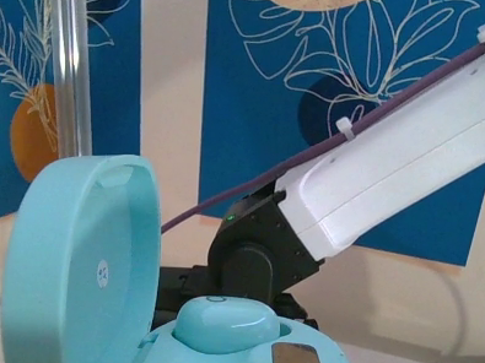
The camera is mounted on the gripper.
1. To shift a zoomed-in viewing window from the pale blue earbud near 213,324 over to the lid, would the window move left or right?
Left.
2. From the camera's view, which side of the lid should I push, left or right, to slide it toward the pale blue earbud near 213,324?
Left.
